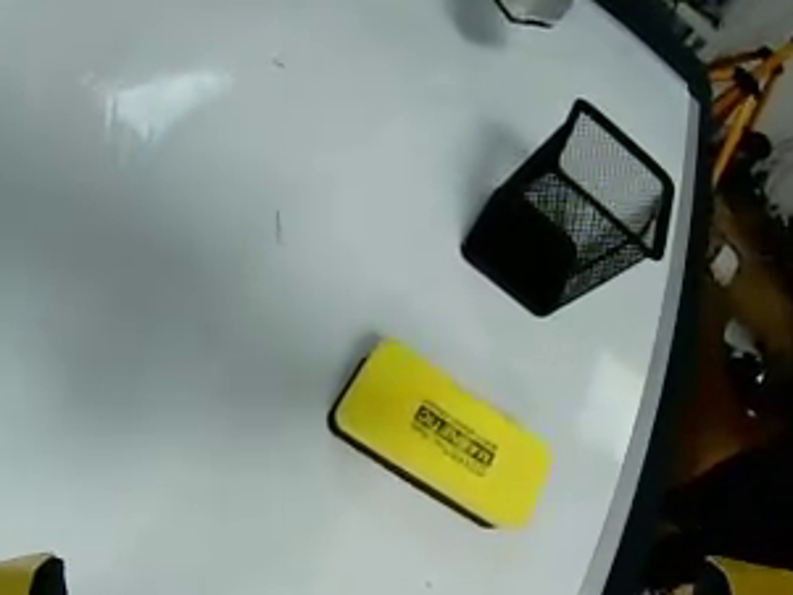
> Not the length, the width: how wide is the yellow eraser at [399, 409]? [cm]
About 5.1 centimeters
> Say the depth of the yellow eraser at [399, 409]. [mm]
About 262 millimeters
